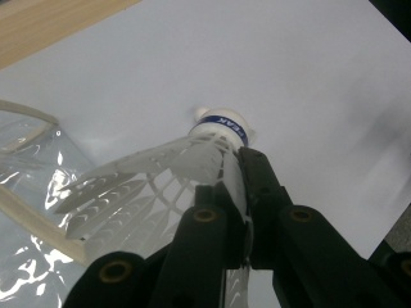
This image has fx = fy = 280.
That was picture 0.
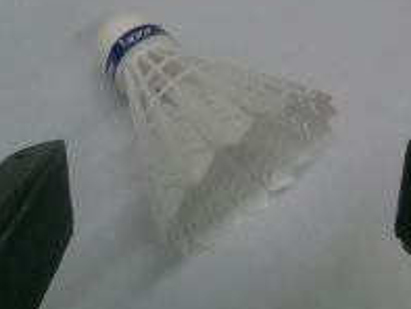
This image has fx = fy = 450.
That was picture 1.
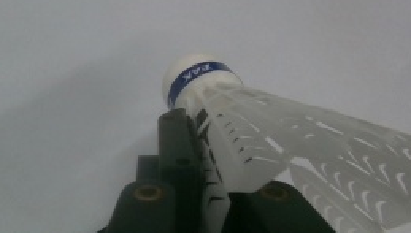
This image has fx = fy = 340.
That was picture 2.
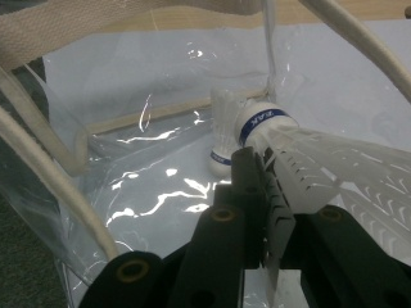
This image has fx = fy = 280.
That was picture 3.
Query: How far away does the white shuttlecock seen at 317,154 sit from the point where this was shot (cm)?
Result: 11.7
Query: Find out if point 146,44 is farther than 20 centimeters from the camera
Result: yep
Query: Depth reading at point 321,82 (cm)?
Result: 33.7
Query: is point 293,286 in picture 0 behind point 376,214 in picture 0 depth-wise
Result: nope
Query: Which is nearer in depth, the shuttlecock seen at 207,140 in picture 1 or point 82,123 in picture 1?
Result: shuttlecock seen at 207,140 in picture 1
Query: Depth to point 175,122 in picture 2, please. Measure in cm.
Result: 9.7
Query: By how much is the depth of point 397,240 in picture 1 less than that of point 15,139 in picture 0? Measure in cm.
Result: 15.5
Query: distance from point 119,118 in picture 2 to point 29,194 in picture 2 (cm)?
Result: 5.2
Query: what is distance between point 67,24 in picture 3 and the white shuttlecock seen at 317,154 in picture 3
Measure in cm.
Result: 17.5
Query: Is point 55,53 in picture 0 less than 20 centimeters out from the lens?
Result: nope
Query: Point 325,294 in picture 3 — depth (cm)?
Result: 6.1
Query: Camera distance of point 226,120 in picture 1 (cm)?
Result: 10.9
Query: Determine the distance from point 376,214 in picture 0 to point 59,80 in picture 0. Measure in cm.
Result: 47.8
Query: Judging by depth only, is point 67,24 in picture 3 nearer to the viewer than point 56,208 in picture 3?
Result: yep
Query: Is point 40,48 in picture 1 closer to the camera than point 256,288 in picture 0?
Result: yep
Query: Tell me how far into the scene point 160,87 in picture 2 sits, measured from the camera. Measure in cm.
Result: 16.4
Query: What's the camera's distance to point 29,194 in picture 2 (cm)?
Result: 12.9
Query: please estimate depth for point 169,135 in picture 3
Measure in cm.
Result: 28.7
